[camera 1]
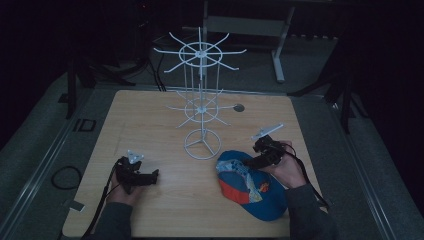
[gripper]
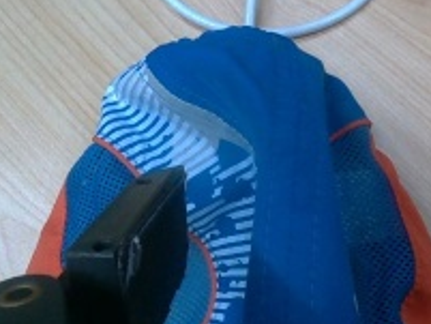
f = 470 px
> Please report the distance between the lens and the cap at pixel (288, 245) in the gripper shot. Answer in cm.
about 10.2 cm
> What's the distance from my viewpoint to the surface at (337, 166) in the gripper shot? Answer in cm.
about 16.2 cm
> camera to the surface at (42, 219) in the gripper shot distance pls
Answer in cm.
about 22.5 cm
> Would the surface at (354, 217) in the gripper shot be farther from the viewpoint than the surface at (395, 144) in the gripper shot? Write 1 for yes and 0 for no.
0
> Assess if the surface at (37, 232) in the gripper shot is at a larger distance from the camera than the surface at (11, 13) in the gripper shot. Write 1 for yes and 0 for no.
0
